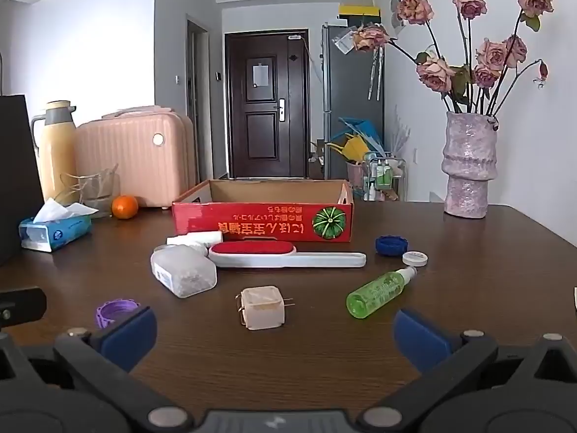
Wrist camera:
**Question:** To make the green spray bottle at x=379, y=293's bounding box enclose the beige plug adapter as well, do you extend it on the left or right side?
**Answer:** left

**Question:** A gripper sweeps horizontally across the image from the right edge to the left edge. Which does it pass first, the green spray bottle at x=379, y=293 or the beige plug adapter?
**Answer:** the green spray bottle

